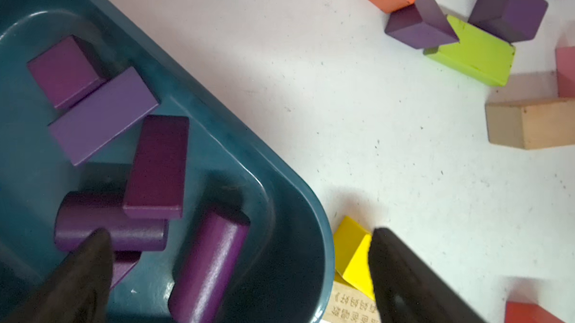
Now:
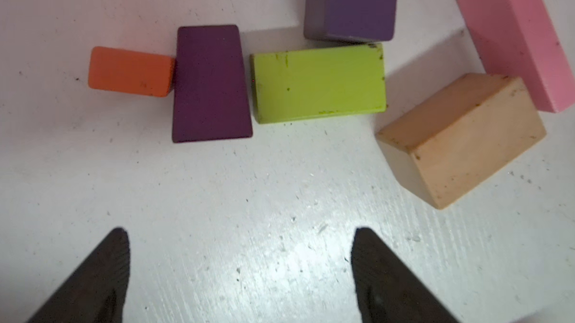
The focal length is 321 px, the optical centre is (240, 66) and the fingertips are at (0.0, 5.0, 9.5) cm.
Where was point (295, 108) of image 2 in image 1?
[457, 54]
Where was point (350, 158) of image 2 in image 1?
[466, 110]
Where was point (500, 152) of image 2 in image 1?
[569, 135]
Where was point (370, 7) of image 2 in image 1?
[527, 17]
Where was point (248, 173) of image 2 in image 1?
[406, 85]
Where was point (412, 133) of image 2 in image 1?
[517, 103]
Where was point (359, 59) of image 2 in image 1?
[501, 48]
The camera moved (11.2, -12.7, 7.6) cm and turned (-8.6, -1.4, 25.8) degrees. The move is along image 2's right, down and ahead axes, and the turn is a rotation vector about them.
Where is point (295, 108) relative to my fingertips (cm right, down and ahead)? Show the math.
Same point in image 1: (457, 54)
Lens distortion: small
Without the rotation = (457, 54) rotated by (8.6, 1.4, -25.8) degrees = (438, -95)
Disparity in y = -95 - 108 = -203 px
Pixels from centre = -95 - 66 = -161 px
Depth = (focal length * move down - pixels from centre * move ahead) / disparity = (321 * (-12.7) - (-161) * 7.6) / (-203) = (-4076.7 - (-1223.6)) / (-203) = -2853.1 / (-203) = 14.1 cm
Right of the camera = (x - centre x) * depth / focal length = (295 - 240) * 14.1 / 321 = 2.4 cm
Down from the camera = (y - centre y) * depth / focal length = (108 - 66) * 14.1 / 321 = 1.8 cm
Offset = (right, down, depth) - fingertips = (2.4, 1.8, 14.1) - (0.0, 5.0, 9.5) = (2.4, -3.2, 4.6) cm
Between the fingers? no
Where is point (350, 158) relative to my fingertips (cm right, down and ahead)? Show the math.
Same point in image 1: (466, 110)
Lens distortion: small
Without the rotation = (466, 110) rotated by (8.6, 1.4, -25.8) degrees = (467, -44)
Disparity in y = -44 - 158 = -202 px
Pixels from centre = -44 - 66 = -110 px
Depth = (focal length * move down - pixels from centre * move ahead) / disparity = (321 * (-12.7) - (-110) * 7.6) / (-202) = (-4076.7 - (-836)) / (-202) = -3240.7 / (-202) = 16.0 cm
Right of the camera ≈ 5.5 cm
Down from the camera ≈ 4.3 cm
Offset = (right, down, depth) - fingertips = (5.5, 4.3, 16.0) - (0.0, 5.0, 9.5) = (5.5, -0.7, 6.5) cm
Between the fingers? no
